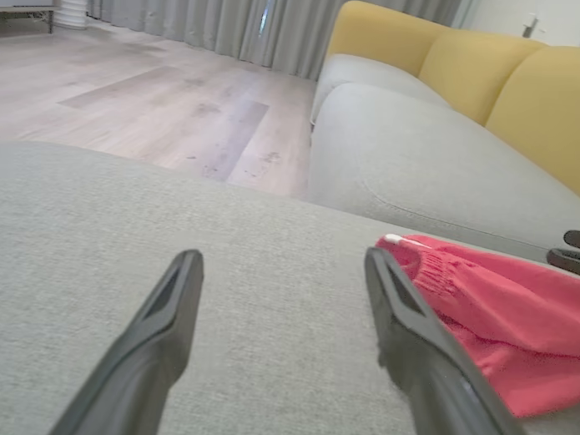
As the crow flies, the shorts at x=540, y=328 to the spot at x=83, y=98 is 180.6 cm.
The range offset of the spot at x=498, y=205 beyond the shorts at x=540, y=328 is 42.6 cm.
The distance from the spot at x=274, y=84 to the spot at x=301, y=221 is 270.4 cm.
